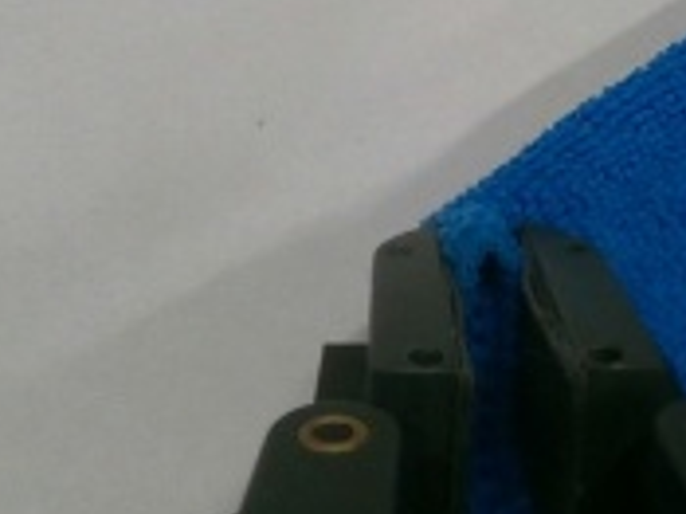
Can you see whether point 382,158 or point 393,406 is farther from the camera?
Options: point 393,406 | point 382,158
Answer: point 382,158
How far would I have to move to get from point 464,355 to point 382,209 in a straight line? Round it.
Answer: 2 in
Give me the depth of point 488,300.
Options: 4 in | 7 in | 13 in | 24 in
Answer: 4 in
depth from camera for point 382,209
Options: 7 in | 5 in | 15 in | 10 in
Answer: 5 in
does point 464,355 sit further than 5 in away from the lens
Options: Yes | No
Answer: No
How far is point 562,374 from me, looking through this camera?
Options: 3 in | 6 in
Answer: 3 in
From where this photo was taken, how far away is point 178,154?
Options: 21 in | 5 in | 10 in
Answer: 5 in
